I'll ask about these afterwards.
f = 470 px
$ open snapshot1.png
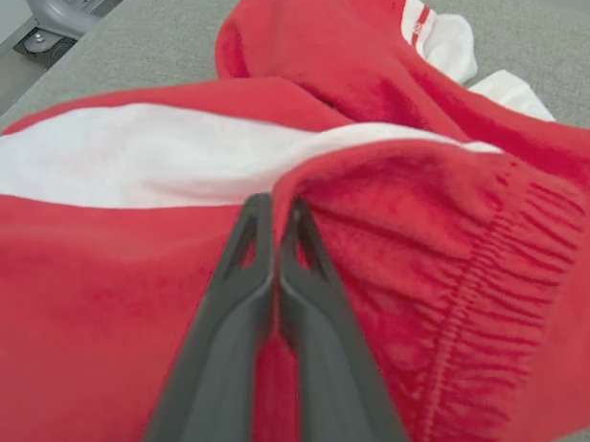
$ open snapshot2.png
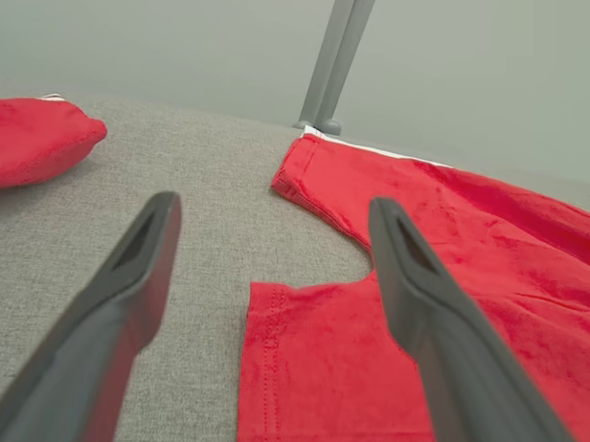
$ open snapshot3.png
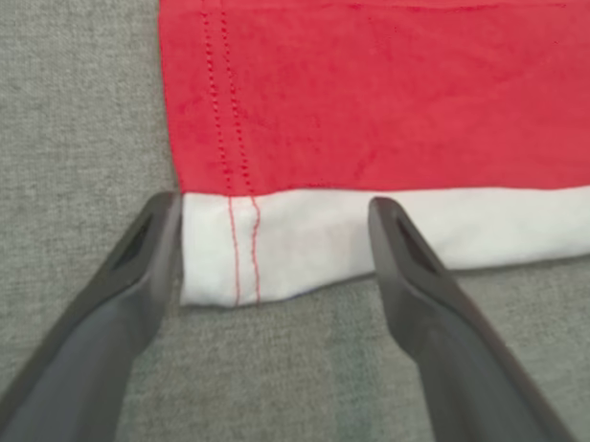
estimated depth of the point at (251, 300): 10.4 cm
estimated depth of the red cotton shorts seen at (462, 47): 14.4 cm
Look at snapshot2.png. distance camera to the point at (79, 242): 25.3 cm
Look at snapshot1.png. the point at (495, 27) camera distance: 23.5 cm
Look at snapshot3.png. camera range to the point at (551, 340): 12.7 cm
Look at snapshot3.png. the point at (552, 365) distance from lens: 12.6 cm
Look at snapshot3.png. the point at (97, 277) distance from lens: 7.8 cm
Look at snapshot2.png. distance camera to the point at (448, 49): 77.2 cm
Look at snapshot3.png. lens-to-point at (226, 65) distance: 11.6 cm
